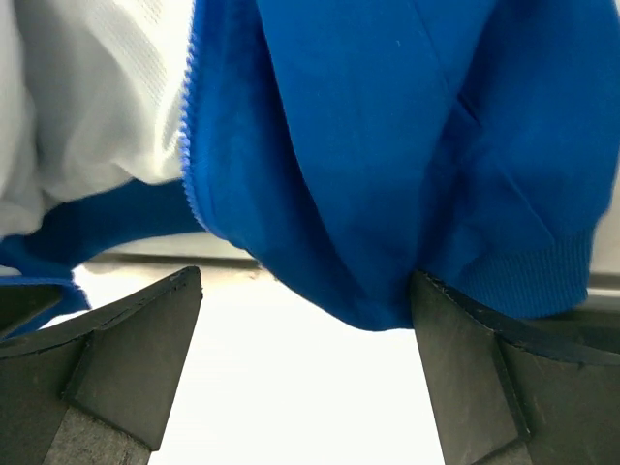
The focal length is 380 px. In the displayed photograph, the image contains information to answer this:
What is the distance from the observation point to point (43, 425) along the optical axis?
66mm

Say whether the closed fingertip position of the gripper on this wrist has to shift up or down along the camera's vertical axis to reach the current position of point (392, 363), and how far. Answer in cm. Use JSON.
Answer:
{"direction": "down", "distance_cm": 5.4}

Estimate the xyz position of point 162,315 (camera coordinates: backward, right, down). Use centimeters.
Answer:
(-11.2, -4.7, 2.5)

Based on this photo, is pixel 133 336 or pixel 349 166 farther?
pixel 349 166

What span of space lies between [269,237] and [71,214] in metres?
0.165

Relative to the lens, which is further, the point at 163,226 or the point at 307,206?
the point at 163,226

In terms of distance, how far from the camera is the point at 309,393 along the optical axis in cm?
24.2

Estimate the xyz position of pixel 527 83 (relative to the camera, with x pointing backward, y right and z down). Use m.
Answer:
(-0.120, 0.066, -0.046)

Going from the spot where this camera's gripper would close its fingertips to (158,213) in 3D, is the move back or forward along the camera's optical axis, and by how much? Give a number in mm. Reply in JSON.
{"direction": "forward", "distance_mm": 68}

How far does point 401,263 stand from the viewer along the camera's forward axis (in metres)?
0.142

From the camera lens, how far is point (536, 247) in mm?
137

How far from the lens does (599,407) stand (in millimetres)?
50

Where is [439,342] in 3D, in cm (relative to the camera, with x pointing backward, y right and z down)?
(-11.2, 3.6, 3.3)

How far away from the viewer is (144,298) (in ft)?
0.351

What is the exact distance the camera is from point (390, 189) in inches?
4.90

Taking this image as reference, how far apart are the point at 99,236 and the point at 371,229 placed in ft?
0.592

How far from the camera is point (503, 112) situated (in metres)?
0.124

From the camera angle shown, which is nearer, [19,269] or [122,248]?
[19,269]

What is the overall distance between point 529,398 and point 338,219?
78 millimetres

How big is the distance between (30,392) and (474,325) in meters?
0.088

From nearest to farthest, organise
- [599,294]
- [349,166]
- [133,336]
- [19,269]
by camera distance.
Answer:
[133,336] < [349,166] < [599,294] < [19,269]

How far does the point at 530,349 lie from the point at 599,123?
0.085 m

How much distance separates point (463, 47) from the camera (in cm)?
10.9

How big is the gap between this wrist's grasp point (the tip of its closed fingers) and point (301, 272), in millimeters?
14

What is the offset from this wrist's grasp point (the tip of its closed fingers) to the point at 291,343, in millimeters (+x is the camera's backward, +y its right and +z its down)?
(-81, -11, 50)

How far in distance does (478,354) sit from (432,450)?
17.4 centimetres

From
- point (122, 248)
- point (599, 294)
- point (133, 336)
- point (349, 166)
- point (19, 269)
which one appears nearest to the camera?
point (133, 336)
